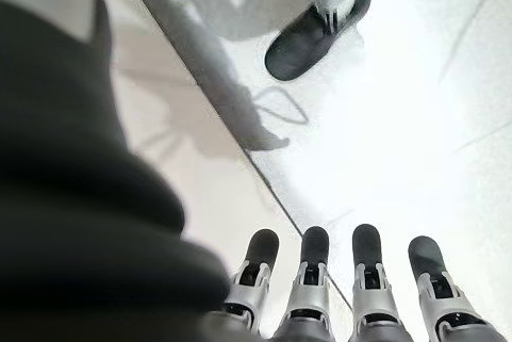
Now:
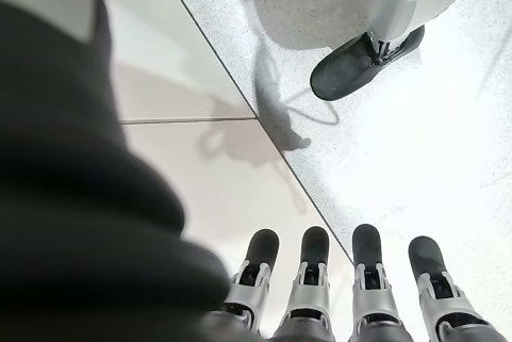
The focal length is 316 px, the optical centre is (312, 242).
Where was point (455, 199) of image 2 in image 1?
[406, 178]
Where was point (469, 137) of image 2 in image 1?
[419, 115]
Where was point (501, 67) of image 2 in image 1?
[448, 44]
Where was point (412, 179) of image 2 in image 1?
[364, 157]
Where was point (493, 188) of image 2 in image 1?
[442, 166]
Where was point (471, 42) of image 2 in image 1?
[418, 16]
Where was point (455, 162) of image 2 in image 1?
[405, 140]
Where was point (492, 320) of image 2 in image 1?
hidden
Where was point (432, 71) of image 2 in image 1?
[381, 46]
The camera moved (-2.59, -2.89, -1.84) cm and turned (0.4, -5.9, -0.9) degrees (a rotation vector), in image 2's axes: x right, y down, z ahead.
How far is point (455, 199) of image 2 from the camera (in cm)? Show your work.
Match in image 1: (406, 178)
Lens distortion: small
Without the rotation = (406, 178) rotated by (-0.4, 5.9, 0.9) degrees = (444, 180)
Disparity in y = 180 − 199 = -19 px
Pixels from centre = 180 − 242 = -62 px
Depth = (focal length × move down − pixels from centre × move ahead) ÷ disparity = (316 × (-2.89) − (-62) × (-1.84)) ÷ (-19) = (-913.24 − 114.08) ÷ (-19) = -1027.32 ÷ (-19) = 54.1 cm
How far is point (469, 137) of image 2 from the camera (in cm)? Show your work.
Match in image 1: (419, 115)
Lens distortion: small
Without the rotation = (419, 115) rotated by (-0.4, 5.9, 0.9) degrees = (458, 114)
Disparity in y = 114 − 137 = -23 px
Pixels from centre = 114 − 242 = -128 px
Depth = (focal length × move down − pixels from centre × move ahead) ÷ disparity = (316 × (-2.89) − (-128) × (-1.84)) ÷ (-23) = (-913.24 − 235.52) ÷ (-23) = -1148.76 ÷ (-23) = 49.9 cm
